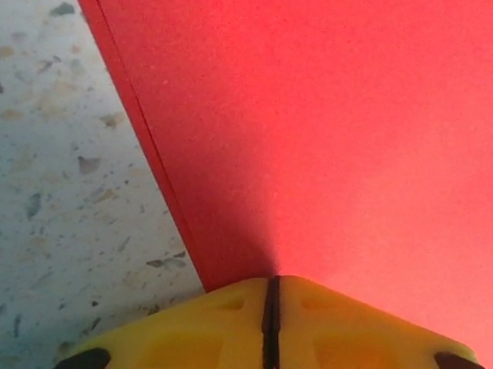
<question>The red sheet @ (316, 16): offset from the fingertips, in the hand frame in metres? Digits only. Use signs: + is right and up and forward.</question>
<answer>(0.008, 0.053, 0.015)</answer>
